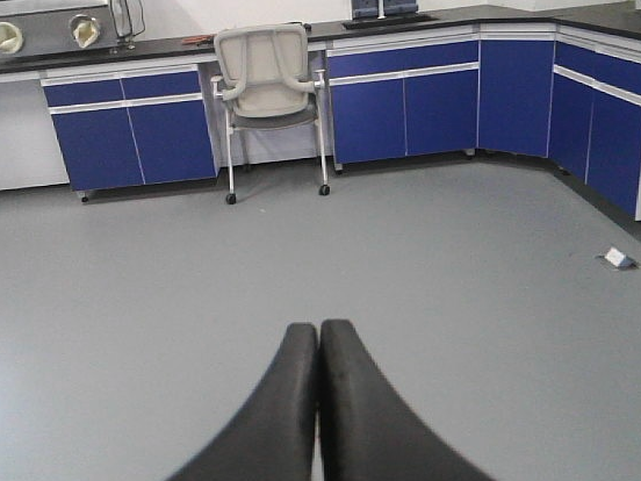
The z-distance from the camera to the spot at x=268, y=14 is 3.37 metres.
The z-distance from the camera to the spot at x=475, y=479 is 0.07 metres.
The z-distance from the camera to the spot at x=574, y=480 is 1.24 metres.
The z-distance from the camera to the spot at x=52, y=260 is 2.48 metres.
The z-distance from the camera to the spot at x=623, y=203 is 2.24 metres.
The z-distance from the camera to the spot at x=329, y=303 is 1.94 metres.
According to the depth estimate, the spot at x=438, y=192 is 2.75 metres from the camera.
